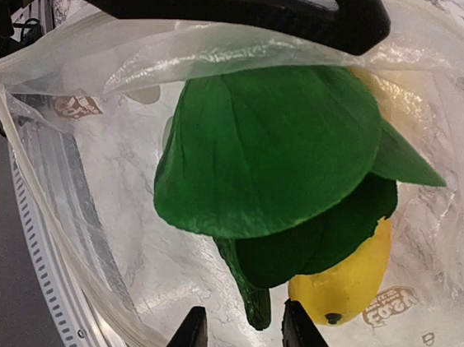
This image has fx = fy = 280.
Which one, the green leaf at <269, 145> or the yellow fruit at <333, 295>, is farther from the gripper's fingertips?
the green leaf

What lateral direction in this image must the bag at <432, 88> travel to become aligned with the gripper?
left

From what you can see on screen, is the bag at <432, 88> up or down from the green leaf at <269, 145>?
up

Would the gripper's fingertips stop short of the bag at <432, 88> on a forward move of 40 cm? (Y/N)
N

